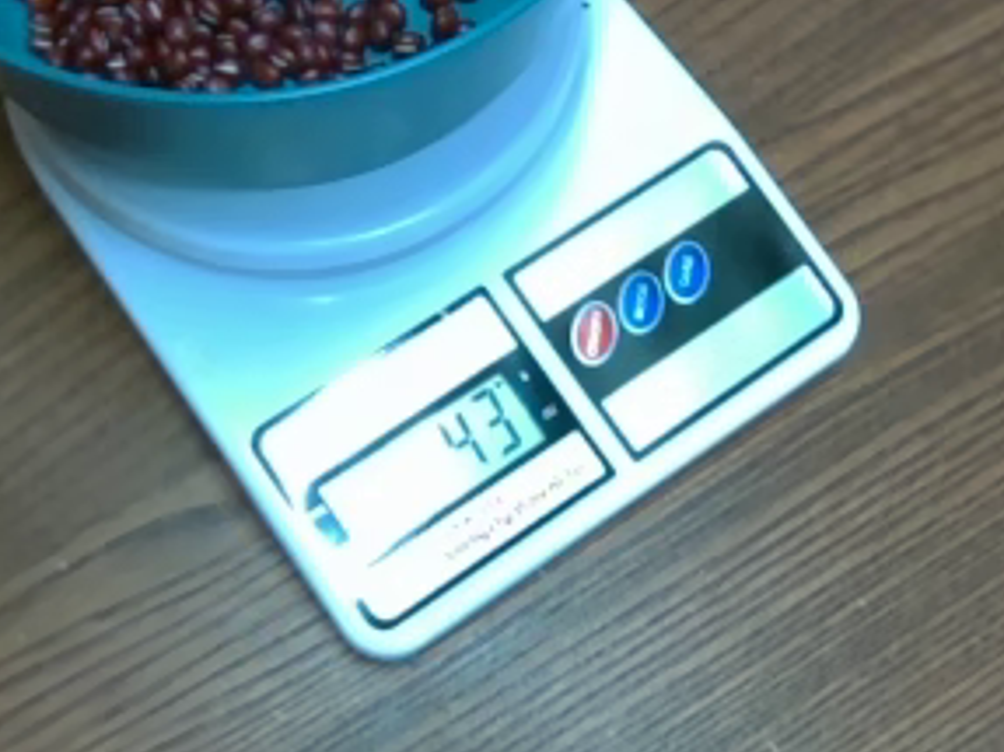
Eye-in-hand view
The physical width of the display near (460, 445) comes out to 2.1 cm.
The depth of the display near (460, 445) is 26.6 cm.
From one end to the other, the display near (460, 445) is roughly 5.2 cm.
